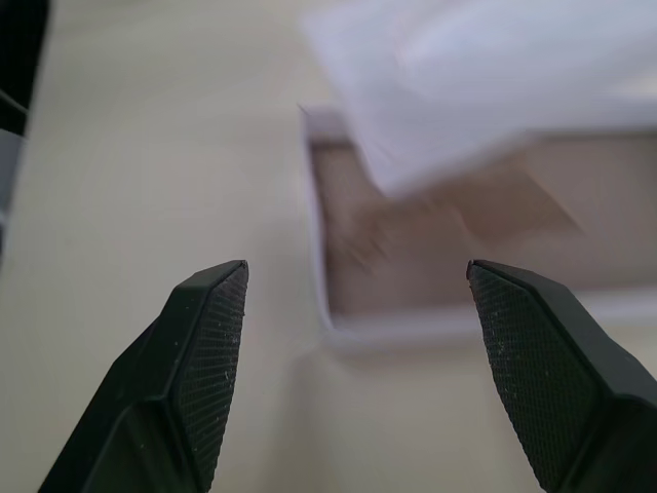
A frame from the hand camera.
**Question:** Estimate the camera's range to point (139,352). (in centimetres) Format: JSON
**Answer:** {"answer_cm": 6.2}

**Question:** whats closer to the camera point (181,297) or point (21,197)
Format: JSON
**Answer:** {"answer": "point (181,297)"}

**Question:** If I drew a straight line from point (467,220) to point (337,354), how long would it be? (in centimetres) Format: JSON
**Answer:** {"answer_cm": 7.6}

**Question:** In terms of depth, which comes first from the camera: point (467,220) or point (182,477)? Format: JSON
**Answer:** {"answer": "point (182,477)"}

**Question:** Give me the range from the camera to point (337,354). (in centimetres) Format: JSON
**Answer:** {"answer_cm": 12.7}

